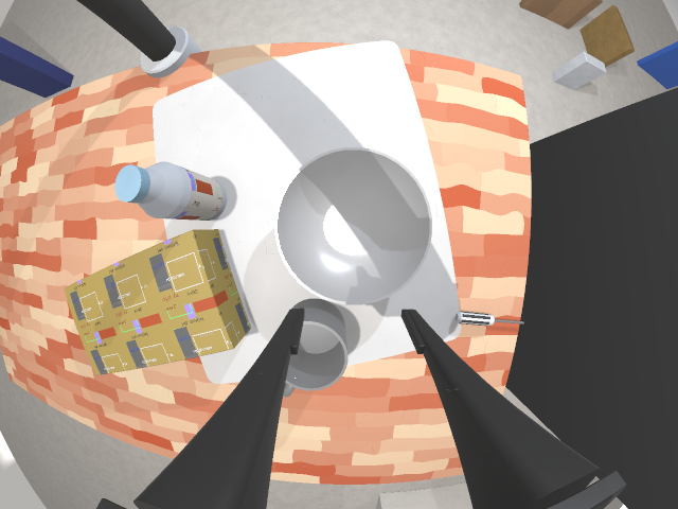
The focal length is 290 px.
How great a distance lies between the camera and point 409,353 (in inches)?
14.49

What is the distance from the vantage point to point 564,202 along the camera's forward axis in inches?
20.95

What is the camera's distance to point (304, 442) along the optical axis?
14.96 inches

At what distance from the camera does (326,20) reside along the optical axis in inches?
43.80

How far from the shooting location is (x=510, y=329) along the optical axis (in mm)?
368

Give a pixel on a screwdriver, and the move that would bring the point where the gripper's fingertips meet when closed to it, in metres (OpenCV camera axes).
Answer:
(479, 319), offset (0.179, 0.059, 0.216)

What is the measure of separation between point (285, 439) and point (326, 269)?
0.277 meters

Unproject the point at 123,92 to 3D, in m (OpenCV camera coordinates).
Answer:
(-0.349, -0.261, 0.328)

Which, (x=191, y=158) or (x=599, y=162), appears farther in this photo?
(x=599, y=162)

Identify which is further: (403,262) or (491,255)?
(491,255)

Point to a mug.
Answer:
(318, 348)

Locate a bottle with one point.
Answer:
(171, 192)

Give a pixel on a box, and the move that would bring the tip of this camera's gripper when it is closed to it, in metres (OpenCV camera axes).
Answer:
[160,305], offset (-0.209, 0.031, 0.151)

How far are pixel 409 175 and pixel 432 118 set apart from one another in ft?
0.381

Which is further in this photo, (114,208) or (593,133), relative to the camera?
(593,133)

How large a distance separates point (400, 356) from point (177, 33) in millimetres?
578

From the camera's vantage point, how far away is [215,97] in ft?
1.095

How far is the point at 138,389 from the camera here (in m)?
0.371

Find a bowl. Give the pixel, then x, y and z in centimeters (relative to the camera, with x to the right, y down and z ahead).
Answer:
(353, 226), at (1.7, -3.4, 34.8)

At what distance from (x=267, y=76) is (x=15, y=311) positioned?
0.747 m

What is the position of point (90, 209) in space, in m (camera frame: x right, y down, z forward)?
(-0.399, -0.072, 0.344)

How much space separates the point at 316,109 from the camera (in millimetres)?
338
